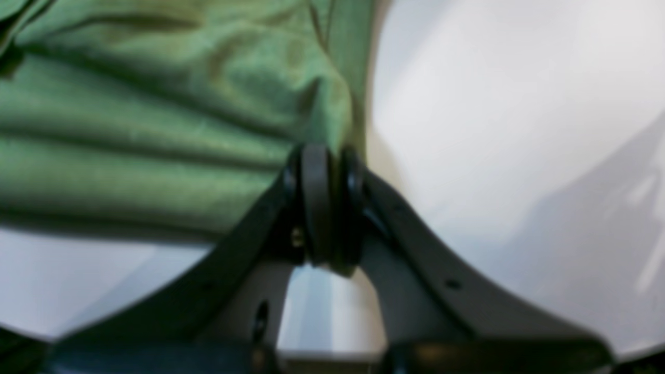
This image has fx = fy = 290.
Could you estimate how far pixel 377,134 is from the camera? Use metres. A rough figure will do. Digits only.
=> 0.14
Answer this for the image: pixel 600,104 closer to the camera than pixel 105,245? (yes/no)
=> No
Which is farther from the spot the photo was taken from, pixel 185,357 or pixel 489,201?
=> pixel 489,201
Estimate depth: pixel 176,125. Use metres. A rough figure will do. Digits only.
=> 0.12
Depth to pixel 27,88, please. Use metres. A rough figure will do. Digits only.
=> 0.12
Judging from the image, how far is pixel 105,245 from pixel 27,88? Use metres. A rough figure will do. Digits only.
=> 0.07
